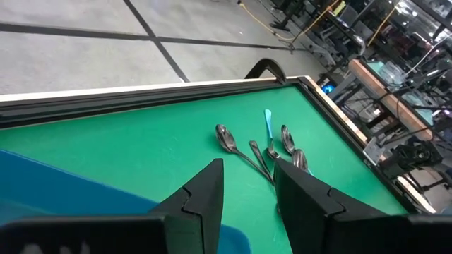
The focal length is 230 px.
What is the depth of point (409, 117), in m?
1.552
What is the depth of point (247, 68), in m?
2.494
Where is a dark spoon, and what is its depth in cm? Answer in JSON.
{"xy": [286, 137], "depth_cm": 47.9}
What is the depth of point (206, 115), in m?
0.407
